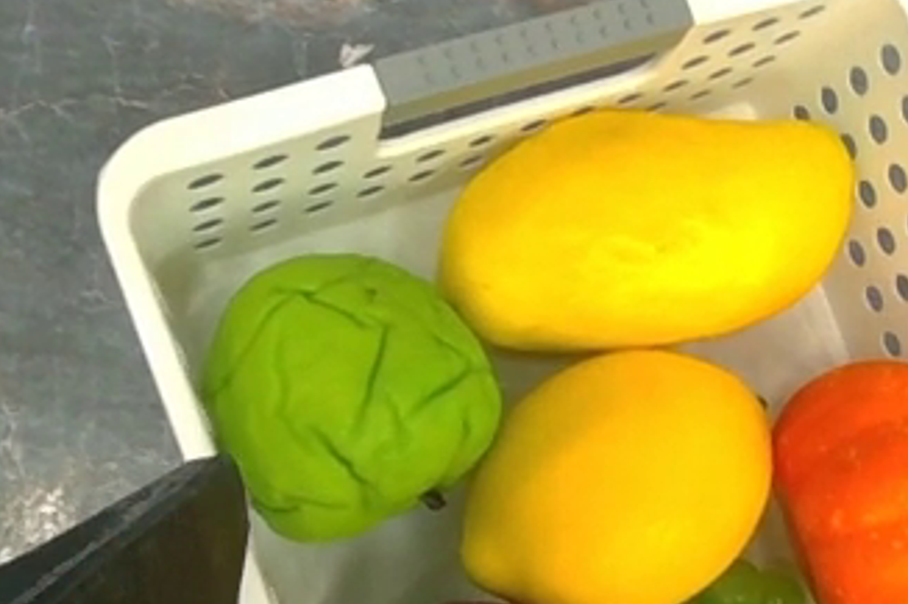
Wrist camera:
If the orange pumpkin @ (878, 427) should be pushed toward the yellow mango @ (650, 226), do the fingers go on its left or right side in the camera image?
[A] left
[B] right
B
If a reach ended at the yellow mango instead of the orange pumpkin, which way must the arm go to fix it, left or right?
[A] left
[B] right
B
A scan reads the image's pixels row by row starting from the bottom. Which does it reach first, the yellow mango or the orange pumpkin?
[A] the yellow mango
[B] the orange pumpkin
B
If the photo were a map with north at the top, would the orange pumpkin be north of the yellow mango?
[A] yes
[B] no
B
